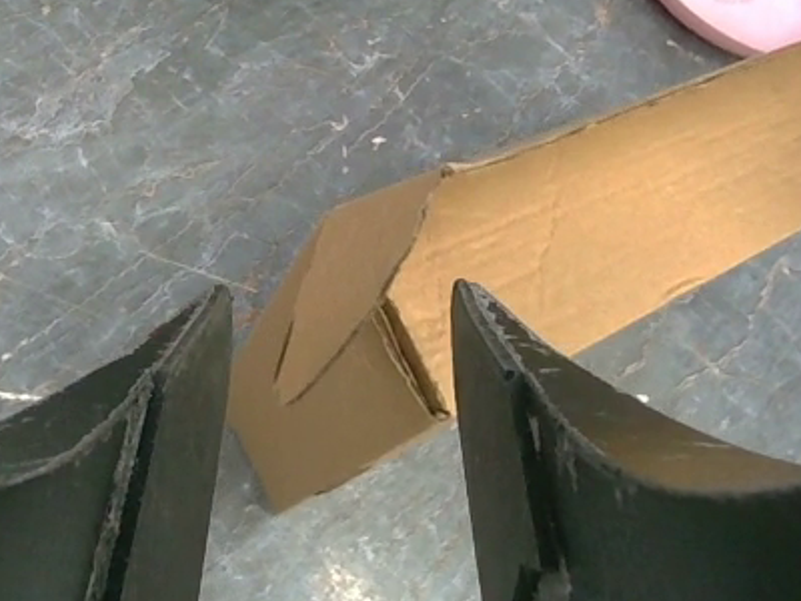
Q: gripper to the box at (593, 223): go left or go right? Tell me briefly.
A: To line up with the box at (593, 223), the gripper must shift right.
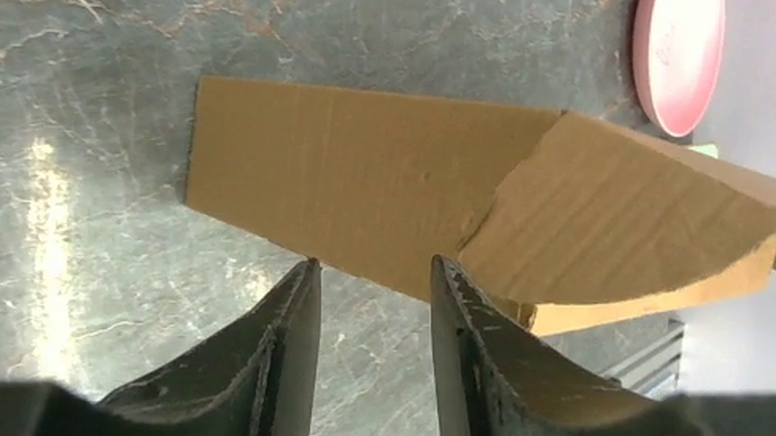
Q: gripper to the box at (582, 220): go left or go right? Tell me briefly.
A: To line up with the box at (582, 220), the gripper must shift right.
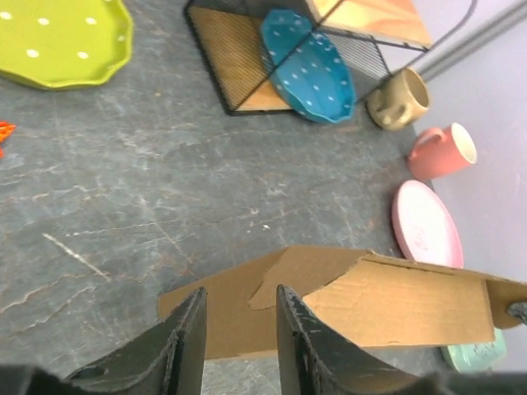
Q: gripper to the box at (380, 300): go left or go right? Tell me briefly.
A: To line up with the box at (380, 300), the gripper must shift right.
